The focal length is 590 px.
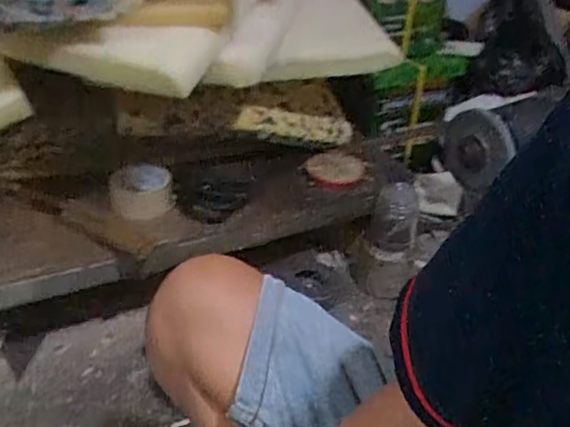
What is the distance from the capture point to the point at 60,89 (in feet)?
2.525

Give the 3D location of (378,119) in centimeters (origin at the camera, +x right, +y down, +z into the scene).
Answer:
(20.3, -20.3, 127.4)

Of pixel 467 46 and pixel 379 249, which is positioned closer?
pixel 379 249

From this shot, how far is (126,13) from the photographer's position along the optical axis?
28.35 inches

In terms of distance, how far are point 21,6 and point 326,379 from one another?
505mm

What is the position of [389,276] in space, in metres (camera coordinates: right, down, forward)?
(0.190, 0.115, 1.071)

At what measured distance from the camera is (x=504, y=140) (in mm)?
1190

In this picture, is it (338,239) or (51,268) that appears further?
(338,239)

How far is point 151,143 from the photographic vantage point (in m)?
0.963

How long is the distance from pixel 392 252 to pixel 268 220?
0.233m

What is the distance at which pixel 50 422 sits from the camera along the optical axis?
2.689 feet

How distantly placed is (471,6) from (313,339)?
4.535ft

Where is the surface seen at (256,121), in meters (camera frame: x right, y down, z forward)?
(-0.049, -0.160, 1.022)

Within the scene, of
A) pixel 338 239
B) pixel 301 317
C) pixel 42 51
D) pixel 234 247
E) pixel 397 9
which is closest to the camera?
pixel 301 317

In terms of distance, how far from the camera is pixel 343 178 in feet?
3.444

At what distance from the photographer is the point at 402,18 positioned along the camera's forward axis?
127.4 cm

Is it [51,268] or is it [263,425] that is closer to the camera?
[263,425]

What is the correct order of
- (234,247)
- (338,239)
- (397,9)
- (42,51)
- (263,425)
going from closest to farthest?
(263,425)
(42,51)
(234,247)
(338,239)
(397,9)

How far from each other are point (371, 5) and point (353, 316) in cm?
62.7

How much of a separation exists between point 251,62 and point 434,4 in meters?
0.639

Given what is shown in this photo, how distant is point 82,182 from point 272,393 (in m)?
0.703

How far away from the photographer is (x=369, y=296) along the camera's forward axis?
1.067m

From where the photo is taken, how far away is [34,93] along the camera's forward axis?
0.777m
